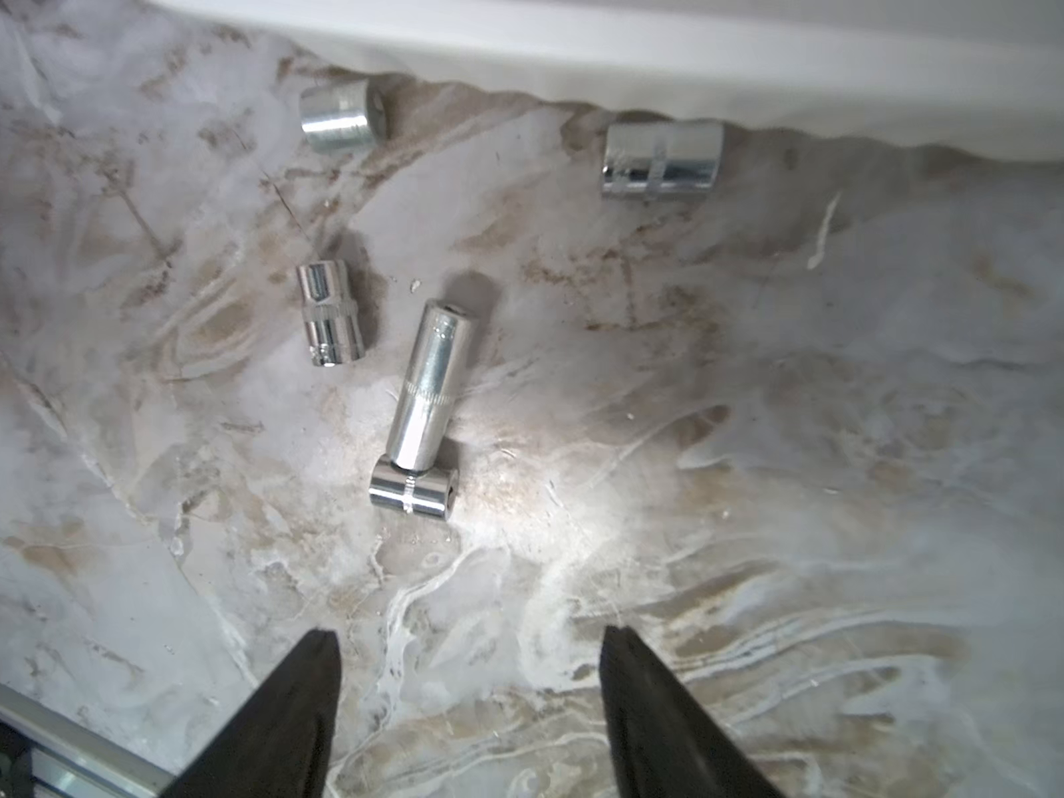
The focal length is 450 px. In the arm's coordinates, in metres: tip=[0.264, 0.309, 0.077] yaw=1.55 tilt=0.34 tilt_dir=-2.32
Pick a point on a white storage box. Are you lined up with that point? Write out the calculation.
White storage box: pixel (603, 27)
Going straight down, the gripper lands at: (521, 512)
Gap right in the picture: about 0.019 m
Gap up in the picture: about 0.101 m
Picture right, in the arm's axes = (cos(yaw), sin(yaw)) = (cos(1.55), sin(1.55)) = (0.021, 1.000)
Picture up, in the arm's axes = (-sin(yaw), cos(yaw)) = (-1.000, 0.021)
Move = gap right * picture right + gap up * picture up = 0.019 * (0.021, 1.000) + 0.101 * (-1.000, 0.021) = (-0.101, 0.021) m
Goal = tip + move = (0.264, 0.309) + (-0.101, 0.021) = (0.163, 0.330) m
Distance to move = sqrt((-0.101)^2 + 0.021^2) = 0.103 m
Lined up (within 0.02 m)? 0.103 >= 0.02, so no
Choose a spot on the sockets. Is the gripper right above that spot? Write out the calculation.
Sockets: pixel (329, 321)
Going straight down, the gripper lands at: (521, 512)
Gap right in the picture: about -0.056 m
Gap up in the picture: about 0.060 m
Picture right, in the arm's axes = (cos(yaw), sin(yaw)) = (cos(1.55), sin(1.55)) = (0.021, 1.000)
Picture up, in the arm's axes = (-sin(yaw), cos(yaw)) = (-1.000, 0.021)
Move = gap right * picture right + gap up * picture up = -0.056 * (0.021, 1.000) + 0.060 * (-1.000, 0.021) = (-0.061, -0.055) m
Goal = tip + move = (0.264, 0.309) + (-0.061, -0.055) = (0.203, 0.254) m
Distance to move = sqrt((-0.061)^2 + (-0.055)^2) = 0.082 m
Lined up (within 0.02 m)? 0.082 >= 0.02, so no
